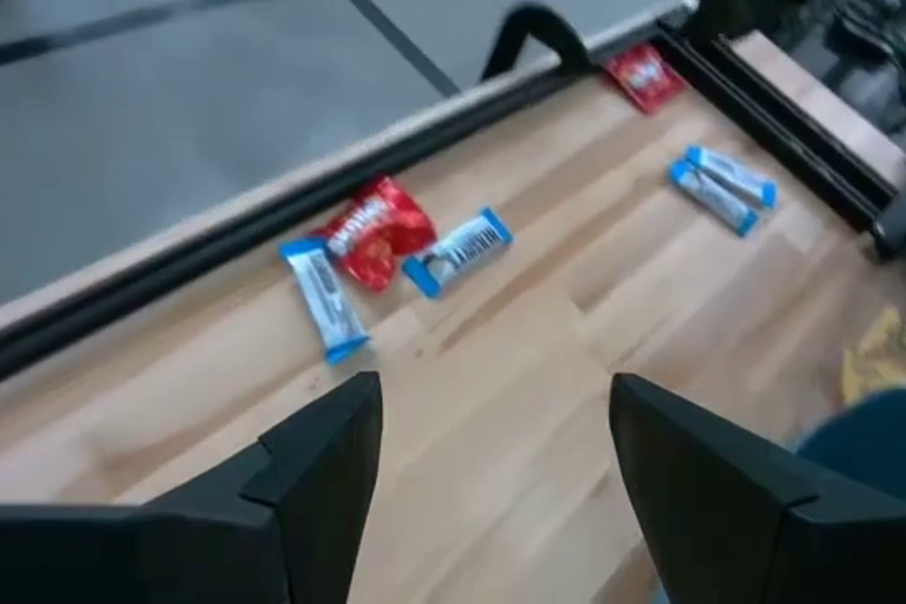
- the red candy packet located at (380,235) left or right of hand: left
- the red candy packet located at (380,235) camera distance (inches): 15.5
